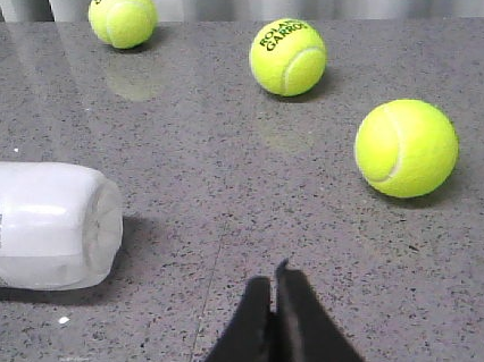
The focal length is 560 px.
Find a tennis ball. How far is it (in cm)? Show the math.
Position in the image: (405, 146)
Opposite edges: (355, 148), (458, 148)
Span in the image = 458 - 355 = 103 px
True span ≈ 6.6 cm
Depth = focal length × true span / span in the image = 560 × 6.6 / 103 = 35.9 cm
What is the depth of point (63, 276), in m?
0.31
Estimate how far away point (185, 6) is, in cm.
66.1
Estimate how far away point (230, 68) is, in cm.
55.9
